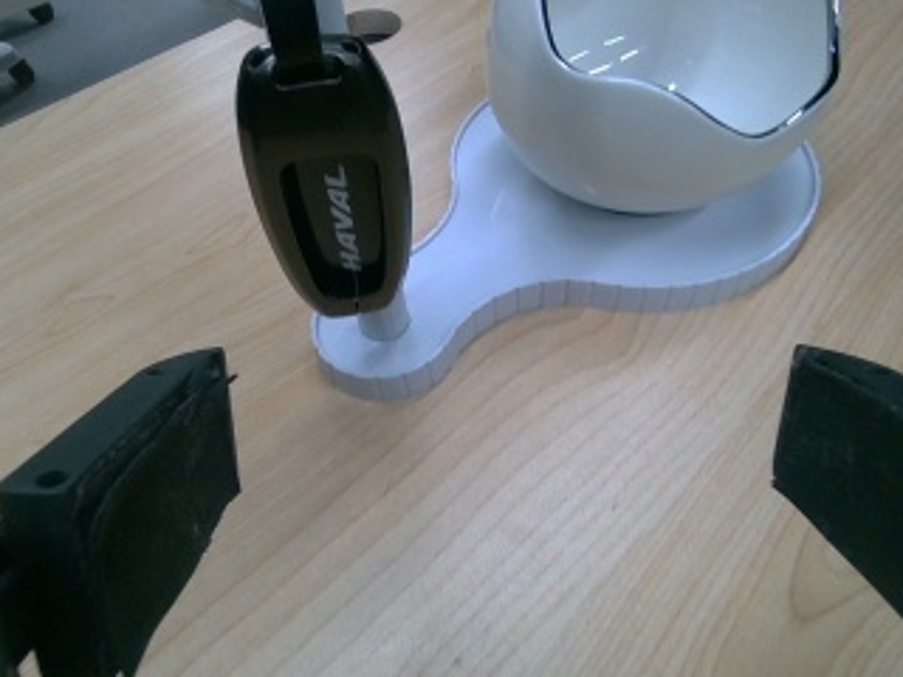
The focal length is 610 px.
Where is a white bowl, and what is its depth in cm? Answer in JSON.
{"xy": [658, 94], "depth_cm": 19.3}
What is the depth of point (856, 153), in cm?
30.0
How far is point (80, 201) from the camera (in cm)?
32.4
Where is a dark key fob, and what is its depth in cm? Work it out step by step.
Location: (320, 119)
Edges: (247, 167), (400, 142)
Apparent size = sqrt((400 - 247)**2 + (167 - 142)**2) = 155 px
True size ~ 3.8 cm
Distance = focal length * true size / apparent size = 610 * 3.8 / 155 = 15.0 cm
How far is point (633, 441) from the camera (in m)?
0.217
